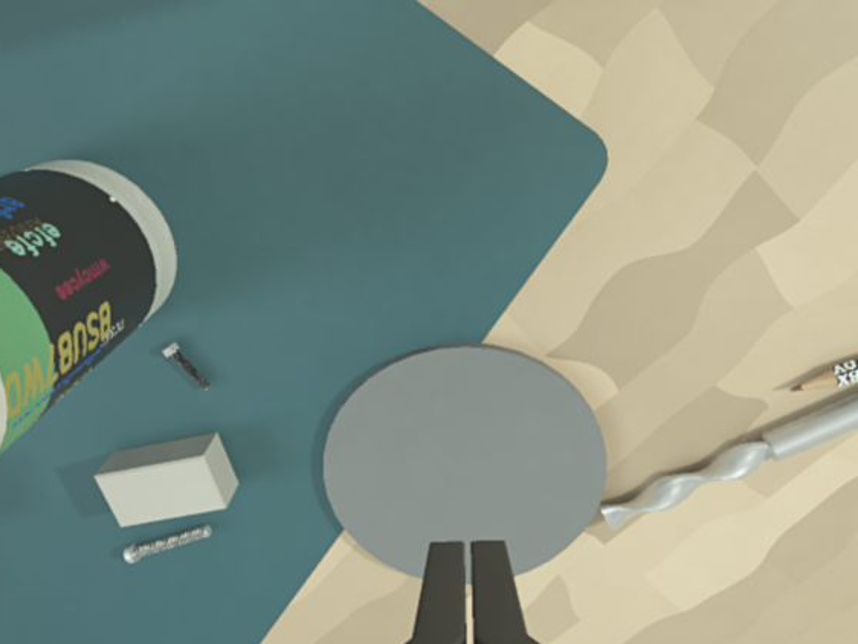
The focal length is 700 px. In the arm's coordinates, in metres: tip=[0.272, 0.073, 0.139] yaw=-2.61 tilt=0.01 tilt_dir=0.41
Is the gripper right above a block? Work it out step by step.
Block: pixel (167, 479)
Where the gripper would land: (465, 349)
Offset right in the image ≈ -0.097 m
Offset up in the image ≈ -0.038 m
Image right, in the arm's axes = (cos(yaw), sin(yaw)) = (cos(-2.61), sin(-2.61)) = (-0.862, -0.507)
Image up, in the arm's axes = (-sin(yaw), cos(yaw)) = (0.507, -0.862)
Move = offset right × image right + offset up × image up = -0.097 × (-0.862, -0.507) + (-0.038) × (0.507, -0.862) = (0.064, 0.082) m
New position = tip + move = (0.272, 0.073) + (0.064, 0.082) = (0.336, 0.155) m
Distance to move = √(0.064² + 0.082²) = 0.104 m
Lined up (within 0.02 m)? 0.104 ≥ 0.02, so no
